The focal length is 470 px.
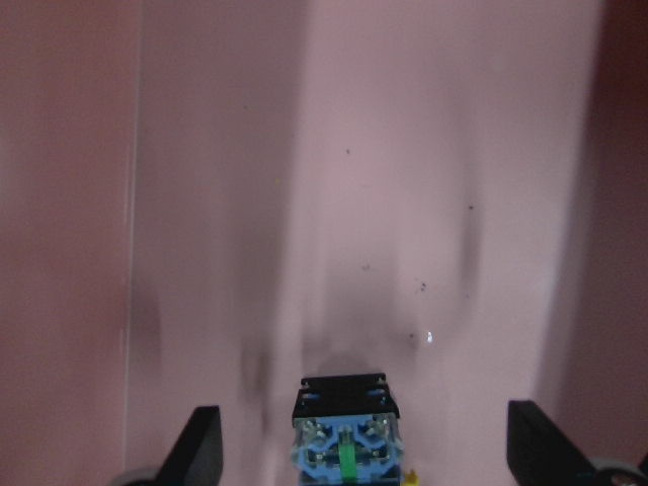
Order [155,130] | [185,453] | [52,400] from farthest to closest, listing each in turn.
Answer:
[155,130] > [52,400] > [185,453]

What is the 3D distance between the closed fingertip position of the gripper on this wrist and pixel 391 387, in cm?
2.3

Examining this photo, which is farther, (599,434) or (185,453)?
(599,434)

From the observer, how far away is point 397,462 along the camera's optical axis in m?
0.154

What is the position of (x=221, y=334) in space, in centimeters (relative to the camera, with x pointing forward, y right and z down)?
(17.6, -3.9, 3.4)

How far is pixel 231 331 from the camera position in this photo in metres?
0.176

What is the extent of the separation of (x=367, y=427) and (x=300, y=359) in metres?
0.037

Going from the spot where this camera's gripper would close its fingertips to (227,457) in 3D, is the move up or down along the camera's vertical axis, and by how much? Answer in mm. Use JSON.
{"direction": "down", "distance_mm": 25}

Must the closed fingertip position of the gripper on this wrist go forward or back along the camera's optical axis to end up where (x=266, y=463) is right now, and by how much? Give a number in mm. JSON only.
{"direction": "forward", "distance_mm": 24}

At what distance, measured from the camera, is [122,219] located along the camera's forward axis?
16.7 centimetres

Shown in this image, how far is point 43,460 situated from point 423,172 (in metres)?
0.153

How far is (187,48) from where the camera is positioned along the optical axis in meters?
0.159

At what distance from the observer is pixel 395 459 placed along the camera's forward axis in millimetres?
153

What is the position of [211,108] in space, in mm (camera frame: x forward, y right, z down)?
(163, -39, -47)

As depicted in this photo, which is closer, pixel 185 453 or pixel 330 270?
pixel 185 453

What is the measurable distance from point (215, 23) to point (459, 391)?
0.158 meters

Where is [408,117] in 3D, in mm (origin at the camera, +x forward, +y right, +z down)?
(164, 29, -44)

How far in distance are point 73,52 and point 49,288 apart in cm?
6.8

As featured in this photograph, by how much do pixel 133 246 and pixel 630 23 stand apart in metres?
0.188

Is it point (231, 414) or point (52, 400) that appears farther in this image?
point (231, 414)

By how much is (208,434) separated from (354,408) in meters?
0.049

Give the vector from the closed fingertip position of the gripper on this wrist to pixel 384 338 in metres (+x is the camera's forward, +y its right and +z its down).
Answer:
(0.016, 0.010, -0.023)

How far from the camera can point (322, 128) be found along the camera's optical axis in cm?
16.5

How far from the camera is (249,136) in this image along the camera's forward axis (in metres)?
0.164

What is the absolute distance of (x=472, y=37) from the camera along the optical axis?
0.523 ft

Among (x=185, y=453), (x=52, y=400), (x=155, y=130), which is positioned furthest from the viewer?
(x=155, y=130)

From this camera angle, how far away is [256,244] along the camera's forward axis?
0.560 ft
